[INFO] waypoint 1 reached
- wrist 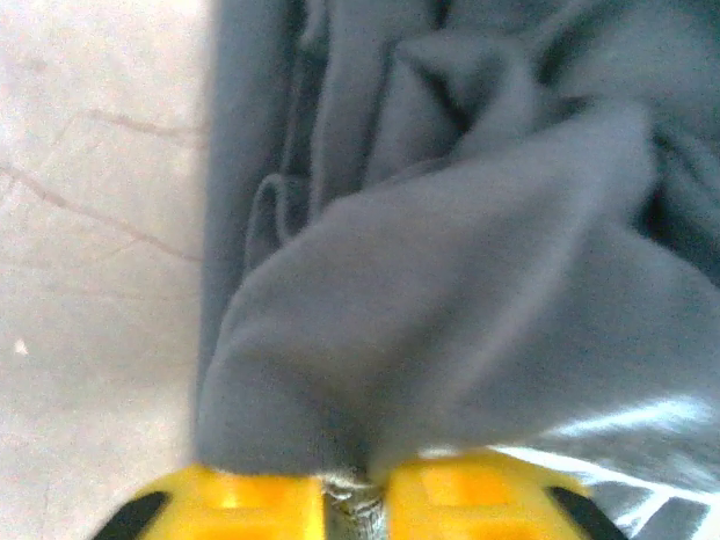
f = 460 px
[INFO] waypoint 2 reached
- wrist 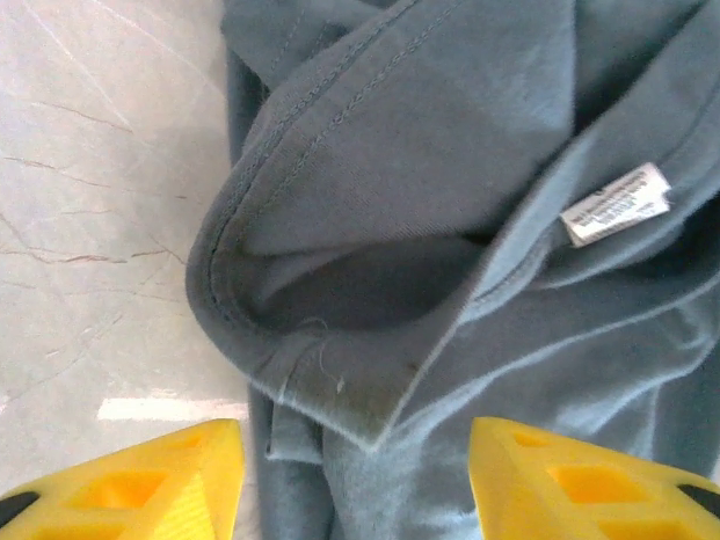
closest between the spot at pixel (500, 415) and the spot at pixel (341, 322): the spot at pixel (341, 322)
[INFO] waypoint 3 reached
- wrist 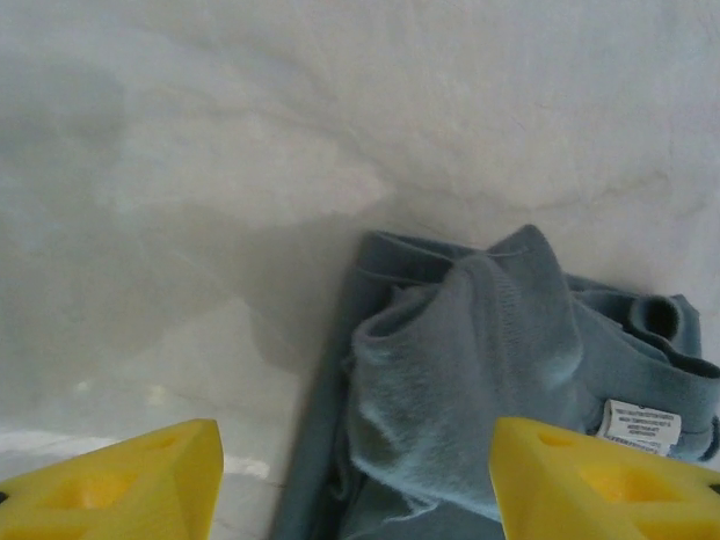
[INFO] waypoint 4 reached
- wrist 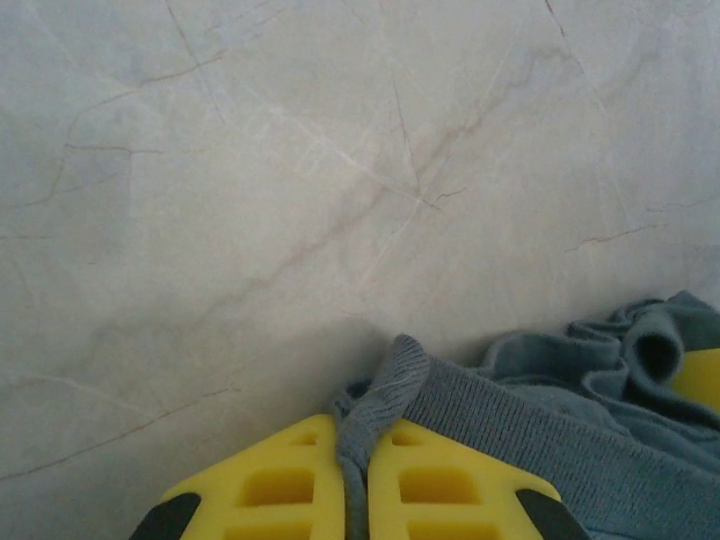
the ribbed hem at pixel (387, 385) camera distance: 0.09 metres
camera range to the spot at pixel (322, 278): 0.09 metres
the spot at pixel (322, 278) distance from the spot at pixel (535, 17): 0.09 metres
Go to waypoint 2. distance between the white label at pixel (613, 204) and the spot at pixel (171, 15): 0.13 metres
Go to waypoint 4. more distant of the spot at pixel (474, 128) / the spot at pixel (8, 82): the spot at pixel (474, 128)
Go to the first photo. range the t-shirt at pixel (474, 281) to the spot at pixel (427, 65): 0.04 metres
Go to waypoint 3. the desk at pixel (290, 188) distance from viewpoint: 0.12 metres
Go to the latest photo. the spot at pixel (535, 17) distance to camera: 0.12 metres
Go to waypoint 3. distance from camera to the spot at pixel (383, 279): 0.14 metres
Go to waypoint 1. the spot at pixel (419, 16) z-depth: 0.08 metres
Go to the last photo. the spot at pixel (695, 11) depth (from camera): 0.17 metres
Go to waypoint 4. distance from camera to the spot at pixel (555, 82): 0.13 metres
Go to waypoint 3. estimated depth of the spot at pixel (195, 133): 0.10 metres
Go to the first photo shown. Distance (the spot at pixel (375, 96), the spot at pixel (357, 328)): 0.04 metres
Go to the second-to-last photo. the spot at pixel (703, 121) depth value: 0.24 metres
